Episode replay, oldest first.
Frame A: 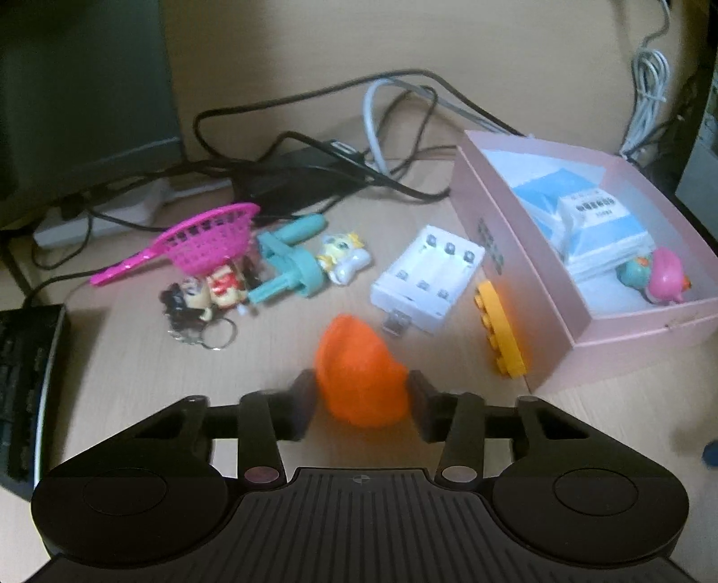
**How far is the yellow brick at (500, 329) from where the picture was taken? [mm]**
Approx. 181 millimetres.

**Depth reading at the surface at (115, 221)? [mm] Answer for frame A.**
Approx. 237 millimetres.

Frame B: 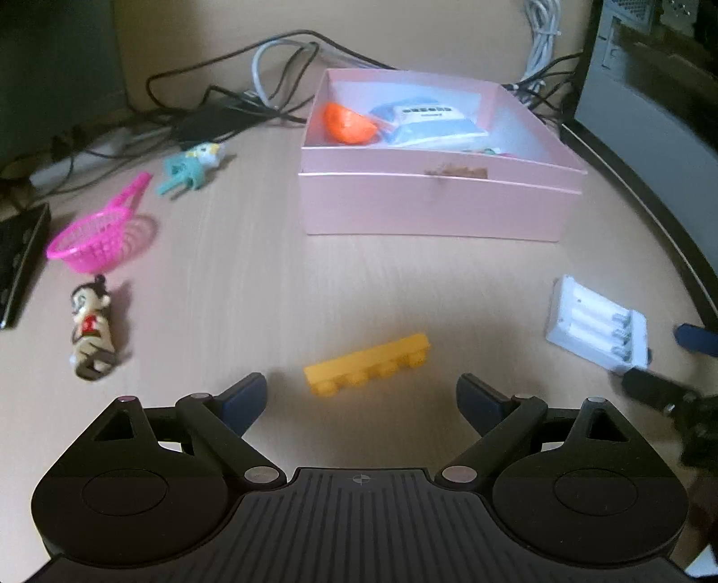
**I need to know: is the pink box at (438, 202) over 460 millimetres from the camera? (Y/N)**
N.

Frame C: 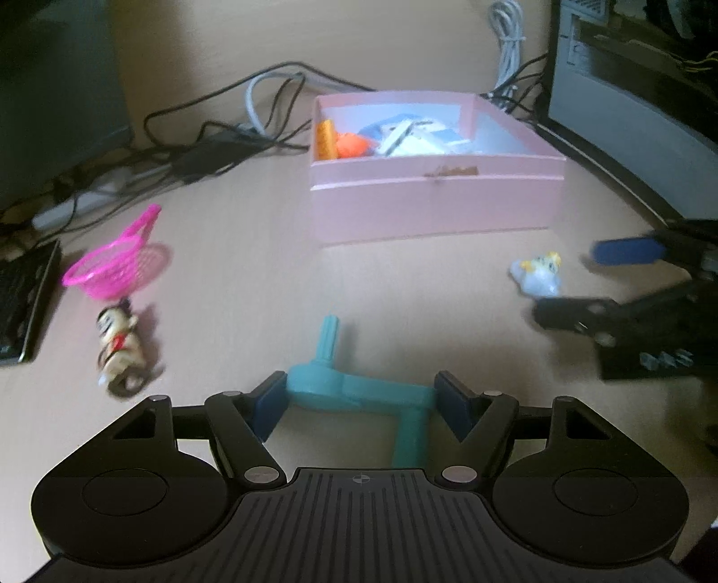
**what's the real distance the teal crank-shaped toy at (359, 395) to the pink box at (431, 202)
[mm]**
Approx. 151 millimetres.

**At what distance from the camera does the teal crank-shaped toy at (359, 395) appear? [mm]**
Approx. 134 millimetres.

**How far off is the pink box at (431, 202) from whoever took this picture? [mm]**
Approx. 227 millimetres.

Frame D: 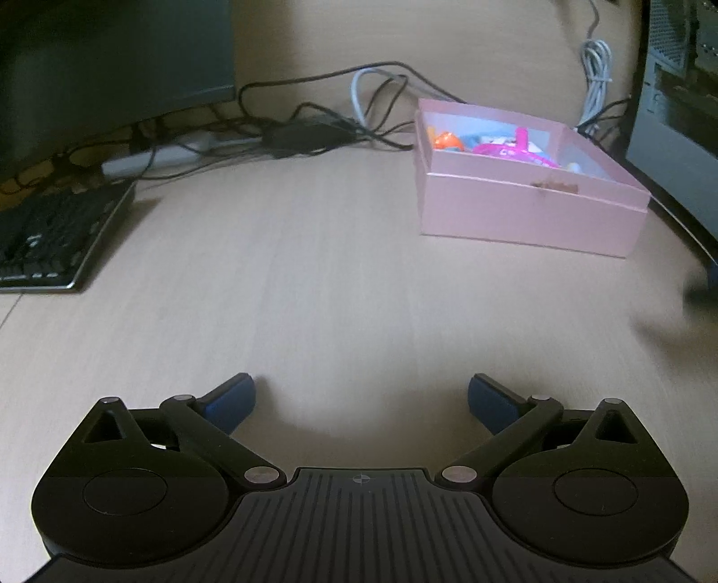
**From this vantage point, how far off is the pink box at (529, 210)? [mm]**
Approx. 218 millimetres.

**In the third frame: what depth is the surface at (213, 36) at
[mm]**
Approx. 298 millimetres.

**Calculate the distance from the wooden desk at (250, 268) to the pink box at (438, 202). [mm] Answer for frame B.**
Approx. 129 millimetres.

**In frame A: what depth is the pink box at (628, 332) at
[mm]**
Approx. 120 millimetres.

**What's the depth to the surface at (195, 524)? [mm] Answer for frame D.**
Approx. 43 millimetres.

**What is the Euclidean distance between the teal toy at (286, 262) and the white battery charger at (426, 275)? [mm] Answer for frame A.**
Approx. 87 millimetres.

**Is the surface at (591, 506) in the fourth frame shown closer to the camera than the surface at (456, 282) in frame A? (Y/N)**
Y.

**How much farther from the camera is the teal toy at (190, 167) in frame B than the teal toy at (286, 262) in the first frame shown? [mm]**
45 millimetres.

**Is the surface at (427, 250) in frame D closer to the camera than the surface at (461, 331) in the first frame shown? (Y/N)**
N.

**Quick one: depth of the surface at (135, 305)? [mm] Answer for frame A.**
Approx. 207 millimetres.

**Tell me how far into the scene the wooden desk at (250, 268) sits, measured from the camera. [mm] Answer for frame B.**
Approx. 210 millimetres.

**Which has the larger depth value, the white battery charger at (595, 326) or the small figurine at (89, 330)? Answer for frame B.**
The white battery charger.

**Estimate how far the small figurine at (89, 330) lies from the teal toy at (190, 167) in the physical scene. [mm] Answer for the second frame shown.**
Approx. 167 millimetres.

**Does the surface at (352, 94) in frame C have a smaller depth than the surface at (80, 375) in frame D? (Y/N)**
N.

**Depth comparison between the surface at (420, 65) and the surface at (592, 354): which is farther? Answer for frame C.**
The surface at (420, 65).

